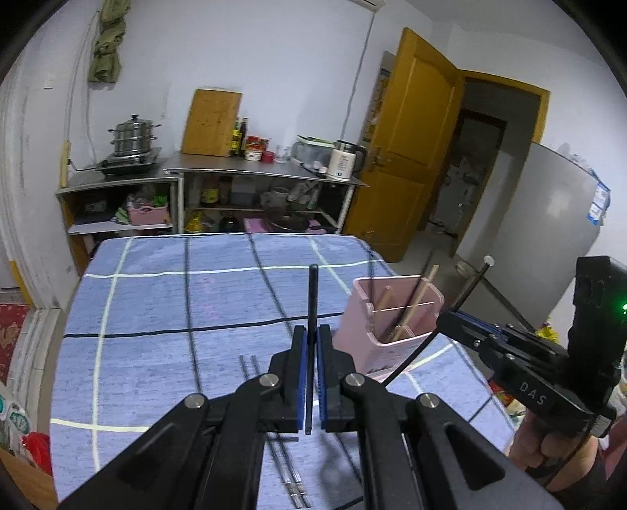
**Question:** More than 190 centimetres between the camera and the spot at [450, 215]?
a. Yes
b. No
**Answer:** a. Yes

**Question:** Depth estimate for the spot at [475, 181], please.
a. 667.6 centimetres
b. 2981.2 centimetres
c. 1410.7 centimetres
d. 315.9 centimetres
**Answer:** d. 315.9 centimetres

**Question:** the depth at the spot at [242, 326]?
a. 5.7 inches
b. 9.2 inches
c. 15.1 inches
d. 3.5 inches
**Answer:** c. 15.1 inches

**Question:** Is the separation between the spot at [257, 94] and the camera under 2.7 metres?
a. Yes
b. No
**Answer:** a. Yes

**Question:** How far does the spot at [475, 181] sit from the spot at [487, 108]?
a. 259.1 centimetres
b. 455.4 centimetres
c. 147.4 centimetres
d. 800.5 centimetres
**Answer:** c. 147.4 centimetres

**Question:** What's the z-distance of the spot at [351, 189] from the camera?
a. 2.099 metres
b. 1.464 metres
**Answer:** b. 1.464 metres

